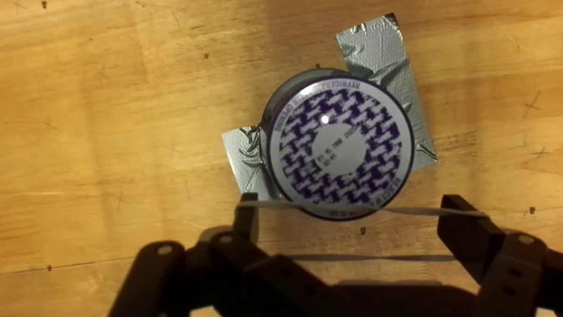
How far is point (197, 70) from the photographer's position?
285mm

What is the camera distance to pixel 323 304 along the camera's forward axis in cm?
7.5

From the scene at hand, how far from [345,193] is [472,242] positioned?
5.5 centimetres

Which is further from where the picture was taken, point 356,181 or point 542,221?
point 542,221

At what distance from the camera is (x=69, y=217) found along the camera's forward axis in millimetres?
308

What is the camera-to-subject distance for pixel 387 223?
29.2 cm

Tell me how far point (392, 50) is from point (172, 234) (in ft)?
0.80

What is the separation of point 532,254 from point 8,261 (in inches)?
15.53

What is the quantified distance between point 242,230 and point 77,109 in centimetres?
24.4

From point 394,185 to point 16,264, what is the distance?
1.131 ft

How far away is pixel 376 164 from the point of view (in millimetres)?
155

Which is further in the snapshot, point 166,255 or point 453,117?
point 453,117

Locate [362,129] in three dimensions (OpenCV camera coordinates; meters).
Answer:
(0.037, -0.013, 0.153)

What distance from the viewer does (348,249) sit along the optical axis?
297 millimetres

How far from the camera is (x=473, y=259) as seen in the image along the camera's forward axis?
5.23 inches

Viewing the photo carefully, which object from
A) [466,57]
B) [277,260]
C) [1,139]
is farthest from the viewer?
[1,139]

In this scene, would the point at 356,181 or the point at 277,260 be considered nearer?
the point at 277,260

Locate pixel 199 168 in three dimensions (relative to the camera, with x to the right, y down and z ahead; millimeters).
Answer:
(-70, 9, 295)

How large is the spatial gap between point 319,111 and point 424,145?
0.16 m

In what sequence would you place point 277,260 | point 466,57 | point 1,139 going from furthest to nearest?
point 1,139 > point 466,57 > point 277,260

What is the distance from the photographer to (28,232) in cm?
31.2

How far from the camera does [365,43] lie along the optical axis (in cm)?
27.4

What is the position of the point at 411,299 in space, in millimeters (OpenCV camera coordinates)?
(33, 36, 88)
